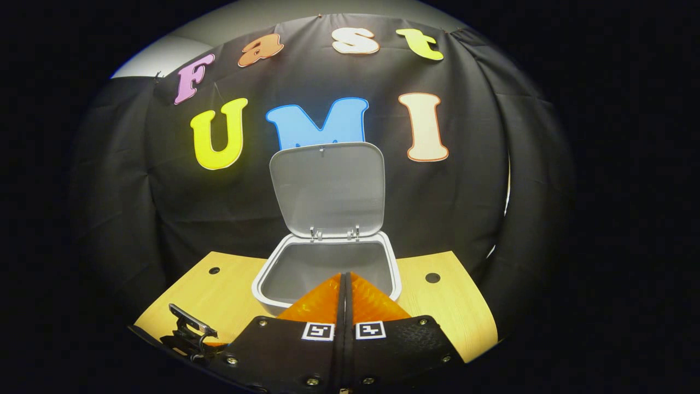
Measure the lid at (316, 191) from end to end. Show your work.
Real size ≈ 19.2 cm
Edges: (275, 194), (384, 187)
Apparent size = √((384 - 275)² + (194 - 187)²) = 109 px
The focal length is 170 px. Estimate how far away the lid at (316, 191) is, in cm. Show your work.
Depth = focal length · real size / apparent size = 170 · 19.2 / 109 = 29.9 cm
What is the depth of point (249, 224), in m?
0.612
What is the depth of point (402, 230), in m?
0.635
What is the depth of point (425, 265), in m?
0.565
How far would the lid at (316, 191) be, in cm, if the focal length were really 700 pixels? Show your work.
Depth = focal length · real size / apparent size = 700 · 19.2 / 109 = 123.3 cm
